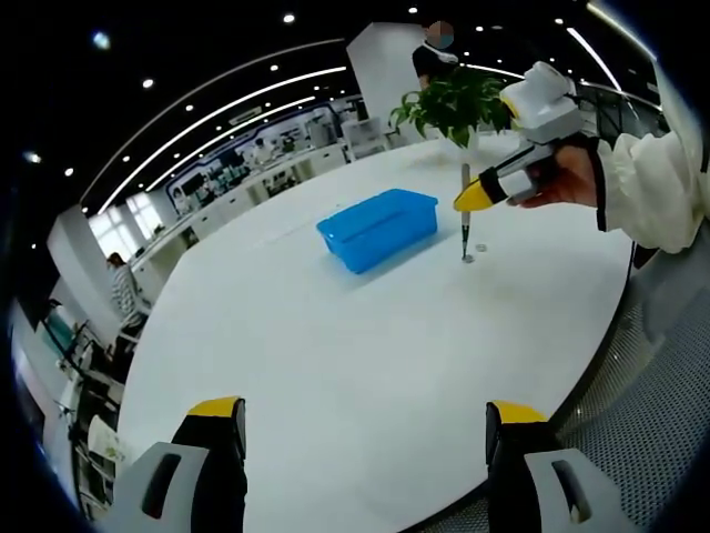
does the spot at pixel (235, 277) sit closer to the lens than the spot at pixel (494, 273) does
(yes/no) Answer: No.
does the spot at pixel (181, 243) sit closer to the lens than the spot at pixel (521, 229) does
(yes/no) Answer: No.
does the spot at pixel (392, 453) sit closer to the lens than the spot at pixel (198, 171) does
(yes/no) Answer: Yes.
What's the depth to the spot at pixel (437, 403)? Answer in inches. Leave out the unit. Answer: 6.7
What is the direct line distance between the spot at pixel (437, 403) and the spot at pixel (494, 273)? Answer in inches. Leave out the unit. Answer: 6.7
